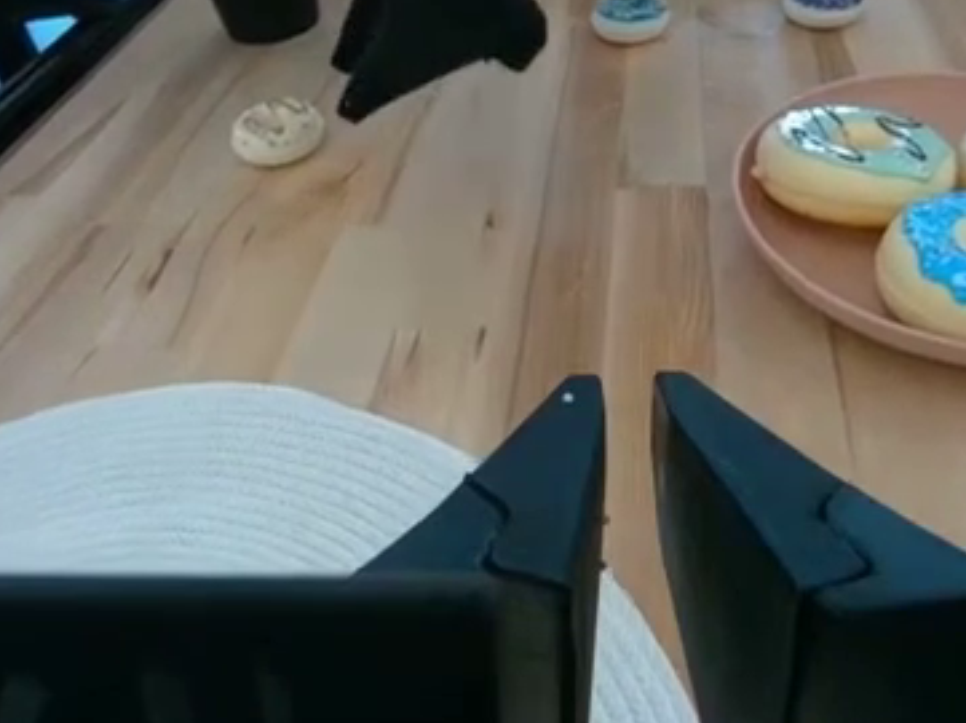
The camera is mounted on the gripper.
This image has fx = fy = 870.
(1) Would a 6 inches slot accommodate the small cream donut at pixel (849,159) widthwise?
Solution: Yes.
